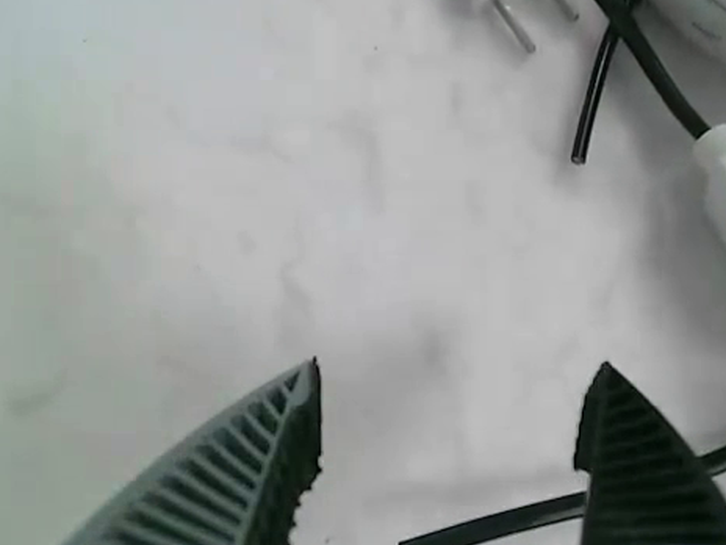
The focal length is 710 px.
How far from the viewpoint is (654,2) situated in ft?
0.501

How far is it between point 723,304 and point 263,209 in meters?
0.103

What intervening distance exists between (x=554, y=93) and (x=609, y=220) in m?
0.031

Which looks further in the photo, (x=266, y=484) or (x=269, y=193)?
(x=269, y=193)

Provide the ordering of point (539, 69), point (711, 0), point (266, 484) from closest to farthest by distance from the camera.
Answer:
point (266, 484) → point (711, 0) → point (539, 69)

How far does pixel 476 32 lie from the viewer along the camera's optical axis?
16.4 cm

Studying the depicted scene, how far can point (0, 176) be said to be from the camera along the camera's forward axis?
18.1cm

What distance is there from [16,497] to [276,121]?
110mm

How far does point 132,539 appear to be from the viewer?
9.0 cm

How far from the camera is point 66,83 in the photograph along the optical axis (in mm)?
181

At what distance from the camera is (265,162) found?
0.555 ft

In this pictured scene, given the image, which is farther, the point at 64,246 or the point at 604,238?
the point at 64,246

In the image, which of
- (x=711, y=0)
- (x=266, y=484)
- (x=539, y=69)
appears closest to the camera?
(x=266, y=484)

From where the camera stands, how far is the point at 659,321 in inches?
6.01

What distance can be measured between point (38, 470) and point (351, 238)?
0.307 feet

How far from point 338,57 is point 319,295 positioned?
5.7 centimetres

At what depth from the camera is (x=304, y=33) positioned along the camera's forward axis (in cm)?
17.2

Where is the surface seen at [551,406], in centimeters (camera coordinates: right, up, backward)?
(4.0, -2.8, -15.4)

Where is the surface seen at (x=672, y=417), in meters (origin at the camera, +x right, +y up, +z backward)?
(0.064, -0.030, -0.151)

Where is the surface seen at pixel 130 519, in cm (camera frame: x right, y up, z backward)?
(-3.0, -3.2, -9.3)

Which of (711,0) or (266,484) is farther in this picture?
(711,0)

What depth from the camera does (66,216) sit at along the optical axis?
17.7 cm
